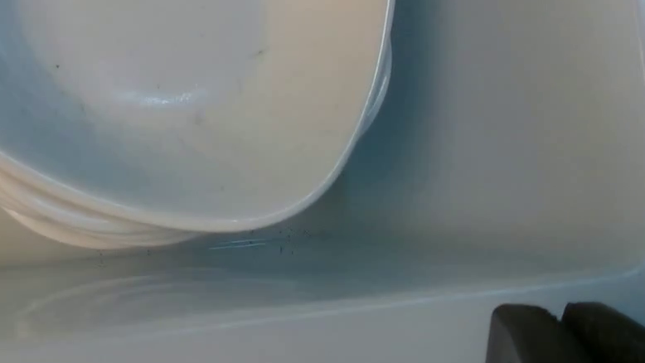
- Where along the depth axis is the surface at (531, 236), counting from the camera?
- 21.9 cm
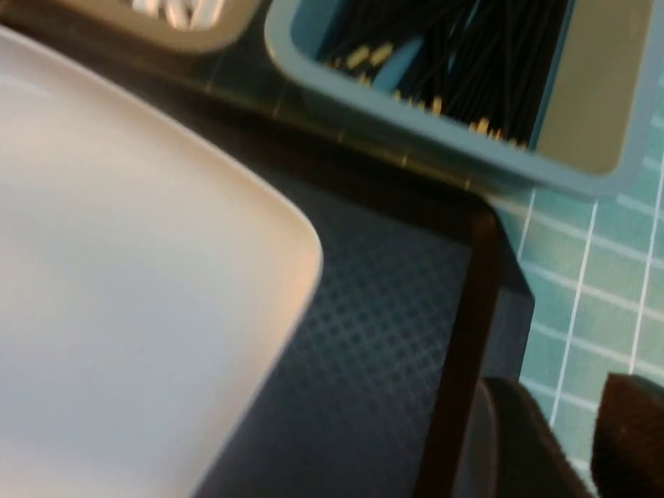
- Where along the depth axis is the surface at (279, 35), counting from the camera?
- 34.2 cm
